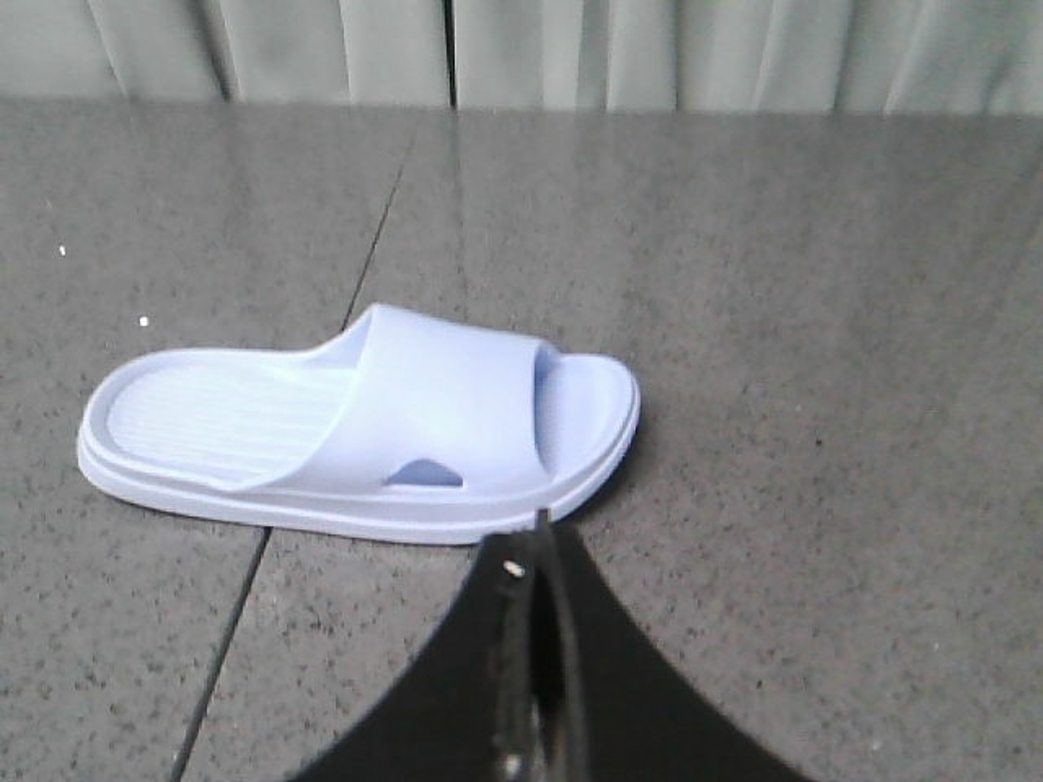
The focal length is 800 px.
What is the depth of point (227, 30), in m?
0.67
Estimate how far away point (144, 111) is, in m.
0.69
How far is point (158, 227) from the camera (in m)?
0.53
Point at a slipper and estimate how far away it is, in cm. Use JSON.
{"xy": [418, 427], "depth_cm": 31.3}
